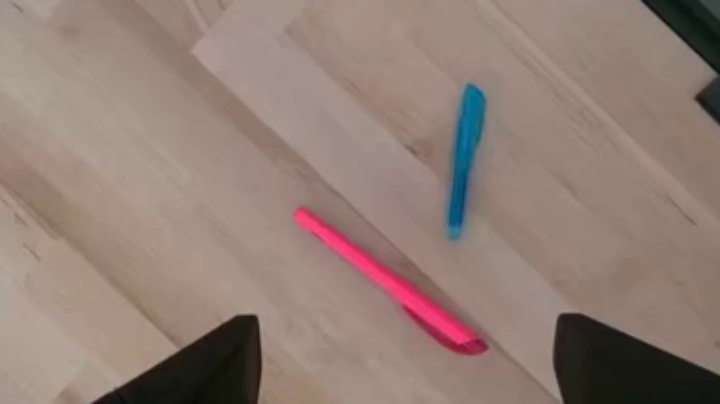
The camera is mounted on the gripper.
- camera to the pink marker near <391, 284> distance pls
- I'd estimate 35.9 centimeters.
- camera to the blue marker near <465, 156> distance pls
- I'd estimate 35.7 centimeters.
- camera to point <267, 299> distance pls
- I'd estimate 37.0 centimeters.
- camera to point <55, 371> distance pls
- I'd estimate 38.0 centimeters.
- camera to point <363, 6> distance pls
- I'd estimate 36.3 centimeters.
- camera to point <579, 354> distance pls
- I'd estimate 9.5 centimeters.
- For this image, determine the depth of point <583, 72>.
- About 35.7 centimeters from the camera.
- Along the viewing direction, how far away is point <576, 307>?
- Somewhere near 36.0 centimeters.
